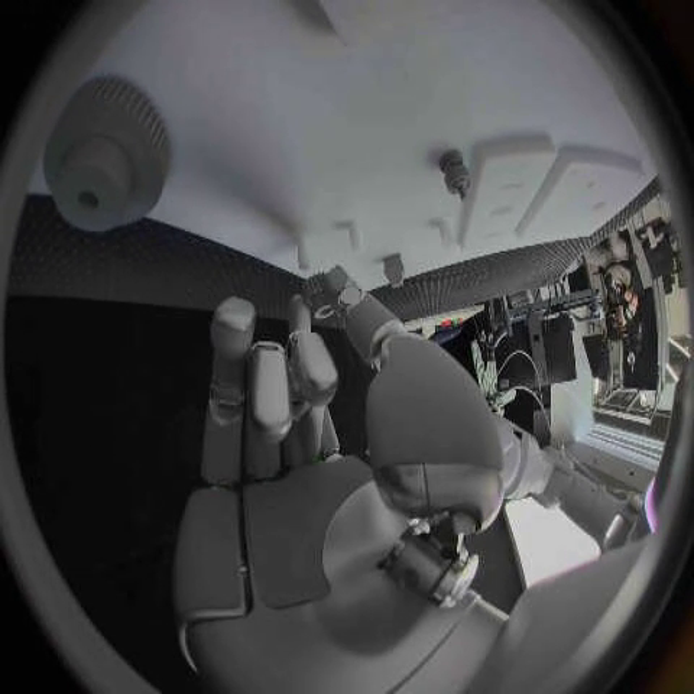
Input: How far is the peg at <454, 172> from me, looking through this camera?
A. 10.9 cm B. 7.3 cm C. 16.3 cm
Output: B
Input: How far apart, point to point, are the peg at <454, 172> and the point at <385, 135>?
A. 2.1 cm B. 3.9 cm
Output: B
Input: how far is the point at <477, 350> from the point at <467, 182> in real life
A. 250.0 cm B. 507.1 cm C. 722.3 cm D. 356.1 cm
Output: A
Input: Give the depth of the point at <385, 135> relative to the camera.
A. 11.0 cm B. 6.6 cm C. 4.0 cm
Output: B
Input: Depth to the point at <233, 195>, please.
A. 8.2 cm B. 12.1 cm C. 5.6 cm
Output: A
